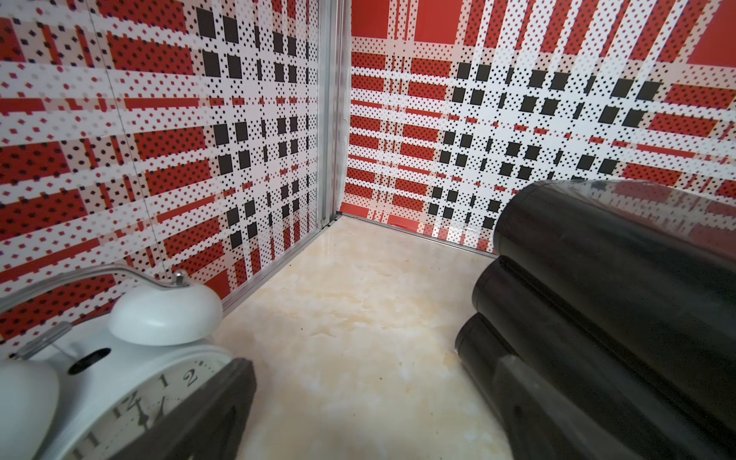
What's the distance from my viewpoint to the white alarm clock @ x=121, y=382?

Seen from the camera, the white alarm clock @ x=121, y=382 lies at a depth of 11.2 cm.

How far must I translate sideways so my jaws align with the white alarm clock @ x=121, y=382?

Lining my fingers up with the white alarm clock @ x=121, y=382 takes a sideways move of 10.9 cm to the left.

